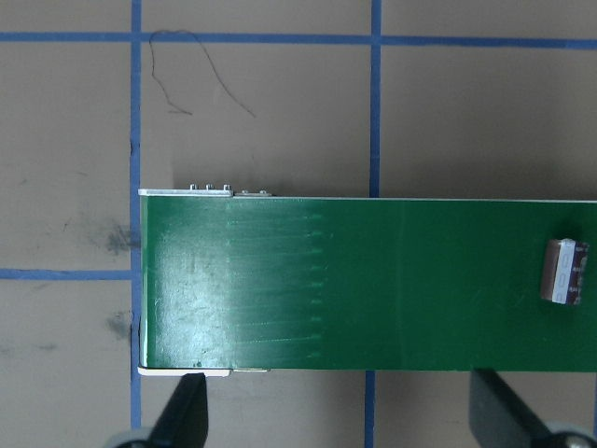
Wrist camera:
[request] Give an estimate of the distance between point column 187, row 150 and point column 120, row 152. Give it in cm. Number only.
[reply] 6.7
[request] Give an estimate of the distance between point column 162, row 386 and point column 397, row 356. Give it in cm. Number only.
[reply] 24.4
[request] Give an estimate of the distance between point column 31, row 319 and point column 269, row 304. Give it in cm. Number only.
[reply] 26.0
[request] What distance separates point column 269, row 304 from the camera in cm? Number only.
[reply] 37.5
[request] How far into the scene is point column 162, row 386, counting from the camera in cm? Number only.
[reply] 44.6
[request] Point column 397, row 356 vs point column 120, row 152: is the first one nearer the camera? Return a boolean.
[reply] True
